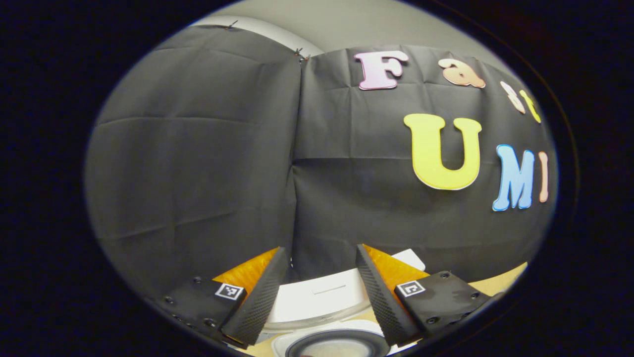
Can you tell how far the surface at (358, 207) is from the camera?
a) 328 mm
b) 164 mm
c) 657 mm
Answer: c
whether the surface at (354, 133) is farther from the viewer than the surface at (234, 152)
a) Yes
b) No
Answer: a
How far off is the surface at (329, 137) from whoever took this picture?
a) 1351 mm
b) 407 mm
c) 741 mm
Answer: c
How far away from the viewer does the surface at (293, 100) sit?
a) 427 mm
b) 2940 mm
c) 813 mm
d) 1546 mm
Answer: c
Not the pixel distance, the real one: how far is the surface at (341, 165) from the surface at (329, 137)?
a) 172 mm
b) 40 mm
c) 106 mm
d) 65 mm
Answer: a
